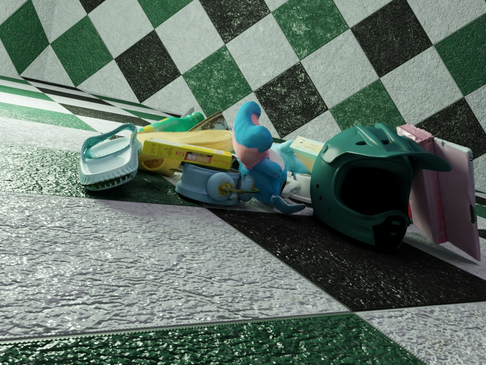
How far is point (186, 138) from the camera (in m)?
0.91
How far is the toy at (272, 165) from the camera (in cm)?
86.4
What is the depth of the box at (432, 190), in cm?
84.4
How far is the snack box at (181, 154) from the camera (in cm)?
82.3
